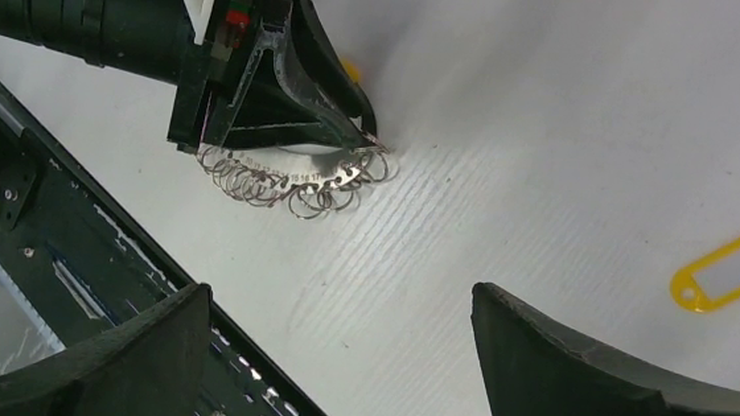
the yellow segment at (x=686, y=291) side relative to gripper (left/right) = right
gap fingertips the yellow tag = 191 mm
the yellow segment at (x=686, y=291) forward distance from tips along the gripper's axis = 47 mm
